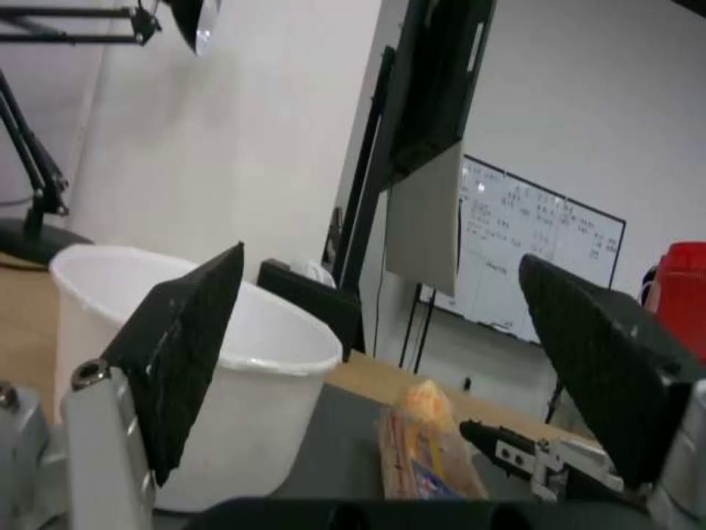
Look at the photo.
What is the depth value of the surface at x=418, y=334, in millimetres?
3007 mm

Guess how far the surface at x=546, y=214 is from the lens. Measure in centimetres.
292.4 cm

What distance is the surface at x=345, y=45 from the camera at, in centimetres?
79.2 cm

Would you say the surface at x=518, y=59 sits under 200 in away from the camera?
yes

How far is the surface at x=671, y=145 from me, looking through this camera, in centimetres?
297.6 cm

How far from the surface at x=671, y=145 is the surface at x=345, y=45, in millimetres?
3497 mm

